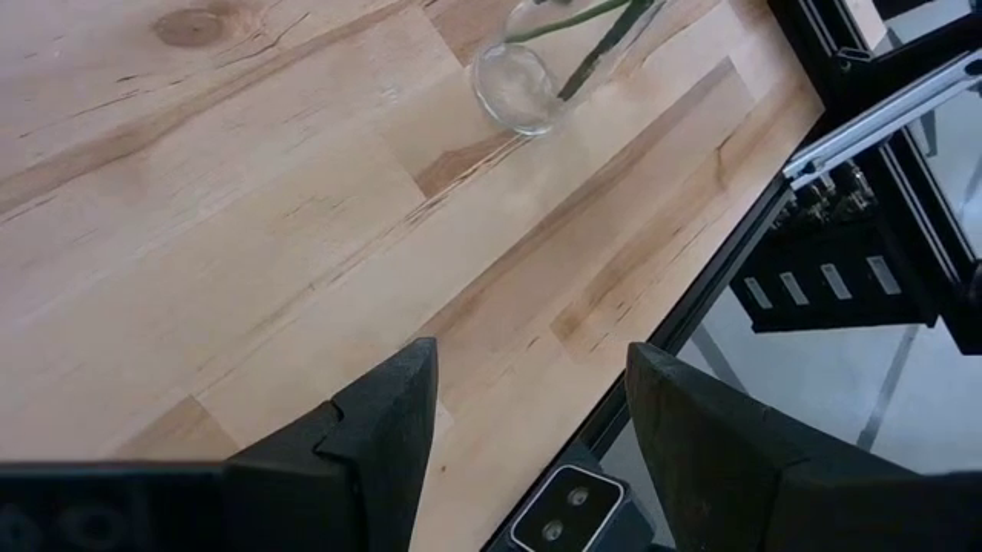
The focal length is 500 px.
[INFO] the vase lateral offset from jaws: Right by 2.1 centimeters.
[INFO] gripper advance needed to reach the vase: 17.5 centimeters.
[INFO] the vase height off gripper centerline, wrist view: Up by 8.0 centimeters.
